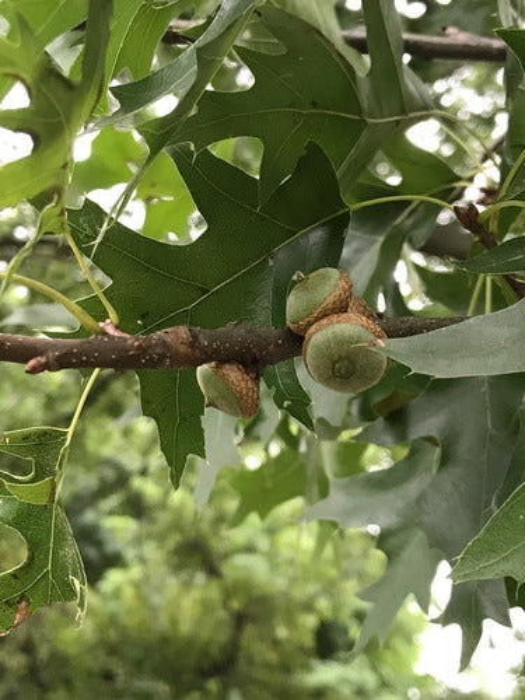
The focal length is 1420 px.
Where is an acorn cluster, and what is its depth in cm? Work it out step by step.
Location: (322, 345)
Endpoints: (206, 401), (373, 311)
Apparent size = sqrt((373 - 206)**2 + (401 - 311)**2) = 190 px
Real size ~ 2.9 cm
Distance = focal length * real size / apparent size = 1420 * 2.9 / 190 = 21.7 cm
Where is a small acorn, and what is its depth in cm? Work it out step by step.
Location: (345, 353)
Endpoints: (304, 340), (387, 366)
Apparent size = sqrt((387 - 304)**2 + (366 - 340)**2) = 87 px
Real size ~ 1.3 cm
Distance = focal length * real size / apparent size = 1420 * 1.3 / 87 = 21.2 cm
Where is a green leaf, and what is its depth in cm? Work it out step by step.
Location: (221, 282)
Endpoints: (143, 405), (311, 147)
Apparent size = sqrt((311 - 143)**2 + (405 - 147)**2) = 308 px
Real size ~ 5.3 cm
Distance = focal length * real size / apparent size = 1420 * 5.3 / 308 = 24.4 cm
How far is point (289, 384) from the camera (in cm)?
24.3
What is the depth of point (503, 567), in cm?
20.3
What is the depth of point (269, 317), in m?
0.25
